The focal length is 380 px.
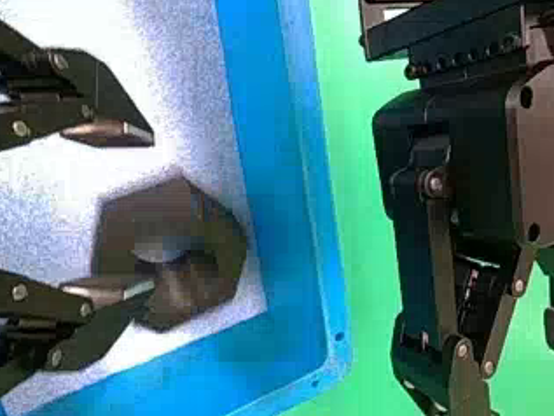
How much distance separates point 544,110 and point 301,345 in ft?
0.768

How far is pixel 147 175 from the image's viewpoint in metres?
0.277

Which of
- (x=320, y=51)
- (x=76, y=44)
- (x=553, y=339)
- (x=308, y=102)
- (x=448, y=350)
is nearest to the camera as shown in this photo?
(x=448, y=350)

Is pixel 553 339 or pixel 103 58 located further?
pixel 103 58

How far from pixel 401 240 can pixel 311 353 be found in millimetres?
180

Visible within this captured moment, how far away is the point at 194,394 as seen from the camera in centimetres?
25.3

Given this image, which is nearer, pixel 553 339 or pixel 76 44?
pixel 553 339

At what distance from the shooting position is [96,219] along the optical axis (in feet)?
0.857

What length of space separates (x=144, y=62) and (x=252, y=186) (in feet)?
0.375

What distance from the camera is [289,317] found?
29.6 cm

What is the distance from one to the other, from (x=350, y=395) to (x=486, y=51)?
398 millimetres

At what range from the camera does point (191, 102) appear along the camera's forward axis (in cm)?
28.4

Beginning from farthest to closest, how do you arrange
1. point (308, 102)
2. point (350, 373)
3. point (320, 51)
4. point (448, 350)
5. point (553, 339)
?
point (350, 373), point (320, 51), point (308, 102), point (553, 339), point (448, 350)

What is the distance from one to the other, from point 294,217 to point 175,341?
5.61 inches

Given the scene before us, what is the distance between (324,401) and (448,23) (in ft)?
1.267

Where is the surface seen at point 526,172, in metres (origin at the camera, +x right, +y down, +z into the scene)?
(0.064, -0.009, 0.091)

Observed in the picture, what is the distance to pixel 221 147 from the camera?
29.7 cm

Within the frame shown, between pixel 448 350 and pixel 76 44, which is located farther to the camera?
pixel 76 44

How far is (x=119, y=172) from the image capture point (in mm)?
269

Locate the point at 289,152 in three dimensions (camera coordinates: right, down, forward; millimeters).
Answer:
(8, -35, 244)

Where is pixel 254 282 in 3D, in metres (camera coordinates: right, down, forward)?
(-0.019, 0.064, 0.326)

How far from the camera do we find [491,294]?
0.115 metres

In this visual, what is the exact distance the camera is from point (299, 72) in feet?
0.743
